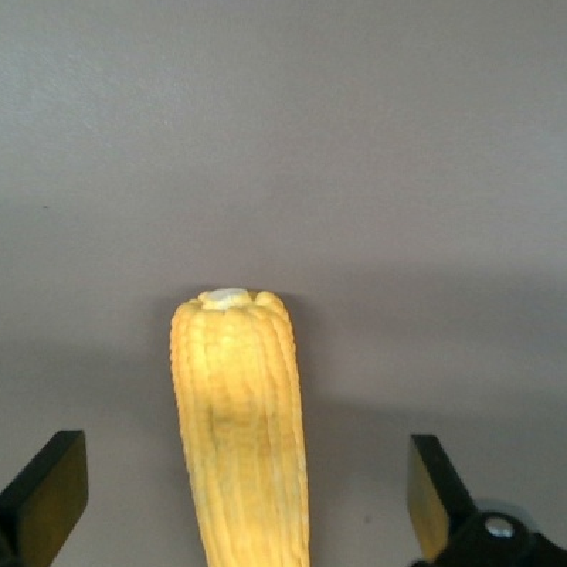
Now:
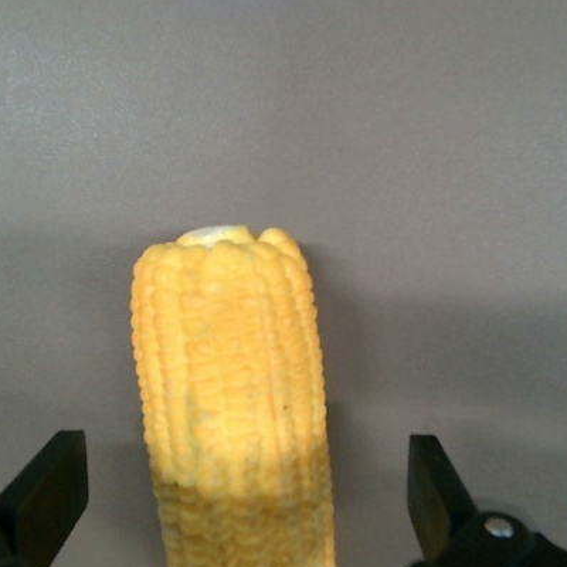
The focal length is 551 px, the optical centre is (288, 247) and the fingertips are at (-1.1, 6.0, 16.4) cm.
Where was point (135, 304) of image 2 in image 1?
[173, 346]
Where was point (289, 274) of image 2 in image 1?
[276, 326]
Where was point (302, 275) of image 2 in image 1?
[285, 325]
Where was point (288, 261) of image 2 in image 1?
[275, 317]
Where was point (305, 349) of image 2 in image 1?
[287, 376]
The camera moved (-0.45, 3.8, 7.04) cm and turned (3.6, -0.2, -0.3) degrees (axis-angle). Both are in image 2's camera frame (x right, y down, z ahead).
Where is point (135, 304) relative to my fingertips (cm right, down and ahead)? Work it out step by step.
In image 1: (173, 346)
Lens distortion: small
Corrected for the turn = (173, 346) rotated by (-3.6, 0.2, 0.3) degrees = (173, 381)
Disparity in y = 381 - 304 = 77 px
Pixels from centre = 381 - 247 = 134 px
Depth = (focal length * move down - pixels from centre * move ahead) / disparity = (551 * 3.8 - 134 * 7.04) / 77 = (2093.8 - 943.36) / 77 = 1150.44 / 77 = 14.9 cm
Right of the camera = (x - centre x) * depth / focal length = (135 - 288) * 14.9 / 551 = -4.1 cm
Down from the camera = (y - centre y) * depth / focal length = (304 - 247) * 14.9 / 551 = 1.5 cm
From the fingertips = (right, down, depth) - fingertips = (-4.1, 1.5, 14.9) - (-1.1, 6.0, 16.4) = (-3.0, -4.5, -1.5) cm
Would the fingertips close on that exact spot? no
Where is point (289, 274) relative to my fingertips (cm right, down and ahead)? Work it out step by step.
In image 1: (276, 326)
Lens distortion: small
Corrected for the turn = (276, 326) rotated by (-3.6, 0.2, 0.3) degrees = (277, 362)
Disparity in y = 362 - 274 = 88 px
Pixels from centre = 362 - 247 = 115 px
Depth = (focal length * move down - pixels from centre * move ahead) / disparity = (551 * 3.8 - 115 * 7.04) / 88 = (2093.8 - 809.6) / 88 = 1284.2 / 88 = 14.6 cm
Right of the camera = (x - centre x) * depth / focal length = (289 - 288) * 14.6 / 551 = 0.0 cm
Down from the camera = (y - centre y) * depth / focal length = (274 - 247) * 14.6 / 551 = 0.7 cm
From the fingertips = (right, down, depth) - fingertips = (0.0, 0.7, 14.6) - (-1.1, 6.0, 16.4) = (1.1, -5.3, -1.8) cm
Would the fingertips close on that exact spot? no
